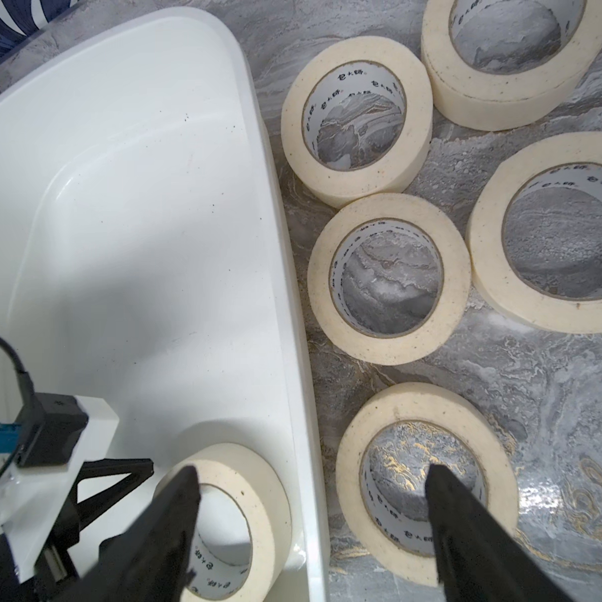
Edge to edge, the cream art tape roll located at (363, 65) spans 11.5 cm.
